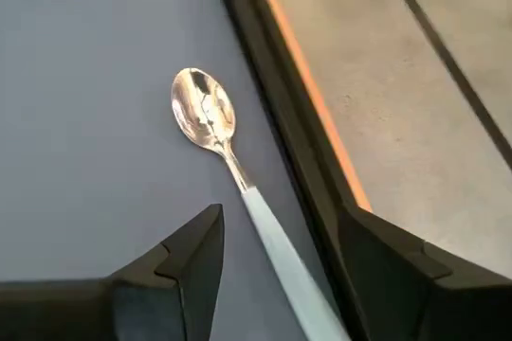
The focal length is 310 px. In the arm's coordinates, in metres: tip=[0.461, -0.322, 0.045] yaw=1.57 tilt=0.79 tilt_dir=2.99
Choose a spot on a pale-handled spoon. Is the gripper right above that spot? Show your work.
Pale-handled spoon: pixel (220, 133)
Spot straight below the gripper: (261, 240)
Gap right in the picture ≈ -0.020 m
Gap up in the picture ≈ 0.049 m
Picture right, in the arm's axes = (cos(yaw), sin(yaw)) = (cos(1.57), sin(1.57)) = (0.001, 1.000)
Picture up, in the arm's axes = (-sin(yaw), cos(yaw)) = (-1.000, 0.001)
Move = gap right × picture right + gap up × picture up = -0.020 × (0.001, 1.000) + 0.049 × (-1.000, 0.001) = (-0.049, -0.020) m
Goal = tip + move = (0.461, -0.322) + (-0.049, -0.020) = (0.412, -0.342) m
Length of the move = √((-0.049)² + (-0.020)²) = 0.053 m
Lined up (within 0.02 m)? 0.053 ≥ 0.02, so no
